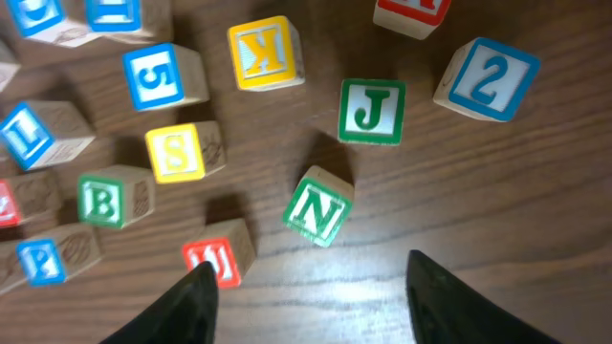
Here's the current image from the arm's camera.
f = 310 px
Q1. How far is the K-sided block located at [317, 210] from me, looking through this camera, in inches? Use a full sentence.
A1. The K-sided block located at [317, 210] has a depth from the camera of 6.4 inches.

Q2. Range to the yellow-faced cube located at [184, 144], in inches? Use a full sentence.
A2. The estimated depth of the yellow-faced cube located at [184, 144] from the camera is 6.6 inches.

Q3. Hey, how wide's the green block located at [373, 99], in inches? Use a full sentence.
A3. The width of the green block located at [373, 99] is 1.2 inches.

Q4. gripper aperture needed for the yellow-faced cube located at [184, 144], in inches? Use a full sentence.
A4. The true width of the yellow-faced cube located at [184, 144] is 1.6 inches.

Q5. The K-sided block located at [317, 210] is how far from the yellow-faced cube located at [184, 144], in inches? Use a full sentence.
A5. Measured point to point, the yellow-faced cube located at [184, 144] and the K-sided block located at [317, 210] are 3.2 inches apart.

